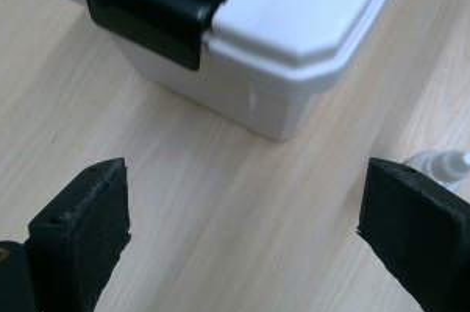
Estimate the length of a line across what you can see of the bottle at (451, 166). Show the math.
Real size ≈ 2.9 cm
Endpoints: (424, 151), (468, 176)
Apparent size = sqrt((468 - 424)^2 + (176 - 151)^2) = 51 px
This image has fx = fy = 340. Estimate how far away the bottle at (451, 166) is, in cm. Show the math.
Depth = focal length * real size / apparent size = 340 * 2.9 / 51 = 19.3 cm
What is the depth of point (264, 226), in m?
0.257
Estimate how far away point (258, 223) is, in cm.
25.8
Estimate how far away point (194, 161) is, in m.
0.277
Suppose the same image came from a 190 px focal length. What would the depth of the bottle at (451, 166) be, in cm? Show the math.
Depth = focal length * real size / apparent size = 190 * 2.9 / 51 = 10.8 cm
